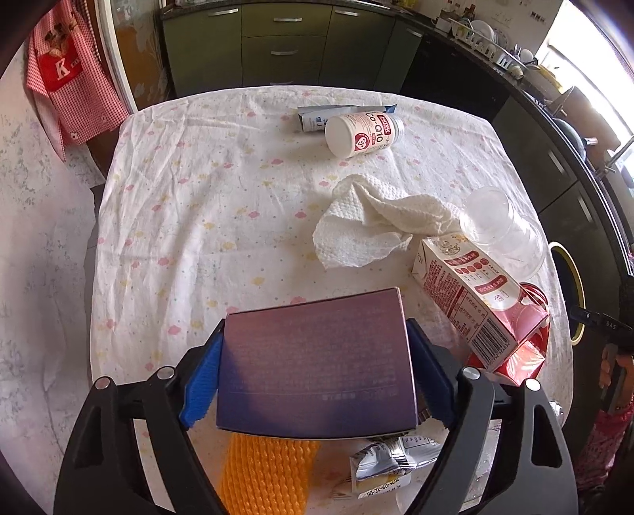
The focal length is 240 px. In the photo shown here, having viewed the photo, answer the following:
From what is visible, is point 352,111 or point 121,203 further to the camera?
point 352,111

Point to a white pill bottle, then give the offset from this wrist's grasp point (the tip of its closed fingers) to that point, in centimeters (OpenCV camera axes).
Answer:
(365, 135), offset (5.1, -15.9, 8.4)

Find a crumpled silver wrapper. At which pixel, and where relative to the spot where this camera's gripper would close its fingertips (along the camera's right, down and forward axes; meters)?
(392, 460), offset (0.045, 0.078, -0.032)

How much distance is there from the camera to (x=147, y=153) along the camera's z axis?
0.21 metres

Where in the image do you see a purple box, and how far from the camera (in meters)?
(317, 365), 0.087 meters

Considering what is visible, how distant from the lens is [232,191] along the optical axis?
0.21 m

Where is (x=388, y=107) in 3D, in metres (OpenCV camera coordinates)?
(0.093, -0.190, 0.249)

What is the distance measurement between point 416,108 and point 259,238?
0.991 feet

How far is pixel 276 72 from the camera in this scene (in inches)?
42.82

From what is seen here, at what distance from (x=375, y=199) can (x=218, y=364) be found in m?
0.17

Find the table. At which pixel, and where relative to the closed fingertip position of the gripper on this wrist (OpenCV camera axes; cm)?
[190, 206], offset (-11.4, -8.5, 7.1)

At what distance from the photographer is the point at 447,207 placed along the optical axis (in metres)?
0.19

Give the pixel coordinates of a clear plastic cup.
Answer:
(503, 230)

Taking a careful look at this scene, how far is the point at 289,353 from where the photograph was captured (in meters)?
0.09

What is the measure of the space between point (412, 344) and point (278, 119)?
0.902 ft

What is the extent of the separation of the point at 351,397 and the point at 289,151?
23.7 centimetres

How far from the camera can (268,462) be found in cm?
11.0

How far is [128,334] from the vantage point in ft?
0.49

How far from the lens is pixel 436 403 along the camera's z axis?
0.07 metres

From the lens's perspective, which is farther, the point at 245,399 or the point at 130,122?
the point at 130,122

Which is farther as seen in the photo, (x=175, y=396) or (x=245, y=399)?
(x=245, y=399)

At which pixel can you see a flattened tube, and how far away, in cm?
[317, 117], 24.5 cm

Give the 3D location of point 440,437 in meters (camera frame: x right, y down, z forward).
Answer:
(0.109, 0.152, 0.149)
